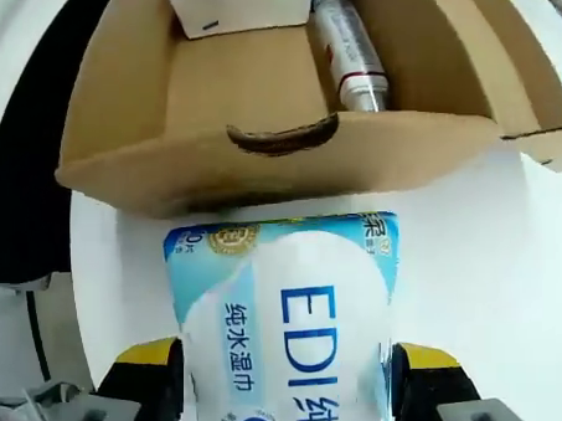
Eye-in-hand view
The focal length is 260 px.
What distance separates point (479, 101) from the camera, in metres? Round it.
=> 0.07
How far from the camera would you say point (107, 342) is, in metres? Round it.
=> 0.14
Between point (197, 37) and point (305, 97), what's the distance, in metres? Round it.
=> 0.11
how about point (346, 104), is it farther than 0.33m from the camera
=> no
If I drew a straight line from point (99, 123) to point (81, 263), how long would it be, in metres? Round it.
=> 0.12
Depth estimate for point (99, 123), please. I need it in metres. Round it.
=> 0.08
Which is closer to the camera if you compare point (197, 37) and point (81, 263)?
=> point (81, 263)
